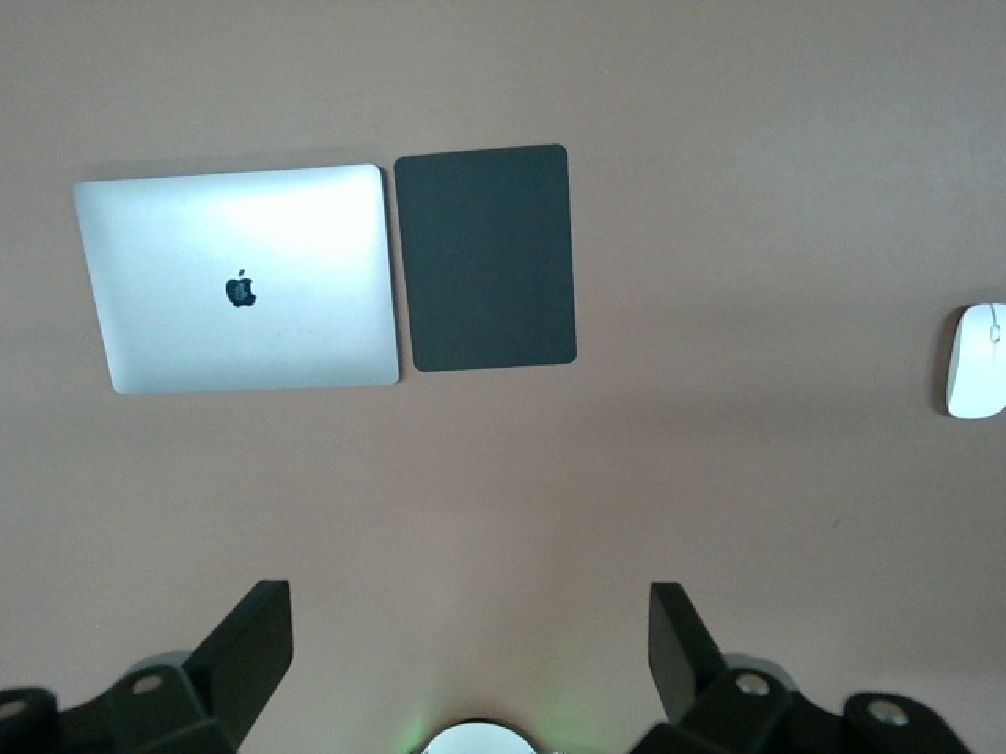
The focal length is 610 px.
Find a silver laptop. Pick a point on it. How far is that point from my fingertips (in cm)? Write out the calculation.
Where the fingertips would meet: at (469, 614), depth ≈ 16.4 cm
Silver laptop: at (239, 281), depth ≈ 59.7 cm
Ahead = object depth - fingertip depth = 59.7 - 16.4 = 43.3 cm
Right of the fingertips ≈ -25.4 cm
Down from the fingertips ≈ -16.3 cm
Straight-line distance = √(ahead² + right² + down²) = √(43.3² + (-25.4)² + (-16.3)²) = 52.8 cm
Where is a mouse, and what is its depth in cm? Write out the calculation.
Position in the image: (976, 380)
Opposite edges: (976, 305), (976, 418)
Size in pixels = 418 - 305 = 113 px
True size ≈ 11.0 cm
Depth = focal length × true size / size in pixels = 610 × 11.0 / 113 = 59.4 cm
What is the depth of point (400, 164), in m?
0.572
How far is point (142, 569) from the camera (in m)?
0.686
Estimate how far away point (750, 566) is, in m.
0.653
